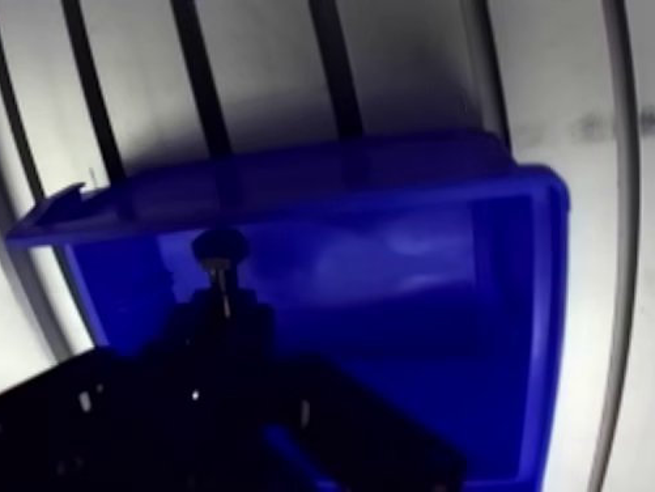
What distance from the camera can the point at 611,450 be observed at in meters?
0.208

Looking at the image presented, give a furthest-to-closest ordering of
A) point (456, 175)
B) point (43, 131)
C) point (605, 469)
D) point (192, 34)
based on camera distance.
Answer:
point (605, 469) → point (43, 131) → point (192, 34) → point (456, 175)

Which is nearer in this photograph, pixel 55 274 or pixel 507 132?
pixel 507 132

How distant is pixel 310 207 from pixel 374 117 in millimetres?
76

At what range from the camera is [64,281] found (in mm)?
227

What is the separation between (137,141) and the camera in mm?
188

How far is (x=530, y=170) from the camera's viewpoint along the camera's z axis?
0.321ft

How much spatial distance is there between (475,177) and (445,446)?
0.184ft

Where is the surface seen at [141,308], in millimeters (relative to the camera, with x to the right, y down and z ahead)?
(-77, 26, 198)

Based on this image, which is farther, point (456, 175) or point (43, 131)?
point (43, 131)

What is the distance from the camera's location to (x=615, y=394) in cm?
20.1

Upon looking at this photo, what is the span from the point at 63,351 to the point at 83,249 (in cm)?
10.3

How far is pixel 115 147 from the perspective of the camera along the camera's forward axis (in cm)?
19.8

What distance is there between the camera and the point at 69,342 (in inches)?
9.59

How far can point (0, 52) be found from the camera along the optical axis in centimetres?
18.6

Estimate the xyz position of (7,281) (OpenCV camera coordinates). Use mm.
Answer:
(-163, 17, 217)

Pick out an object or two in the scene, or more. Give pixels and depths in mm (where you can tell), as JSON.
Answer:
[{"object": "blue bin", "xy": [339, 177]}, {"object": "aluminium counter", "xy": [404, 67], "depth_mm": 160}]

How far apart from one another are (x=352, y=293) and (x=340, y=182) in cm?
8.7
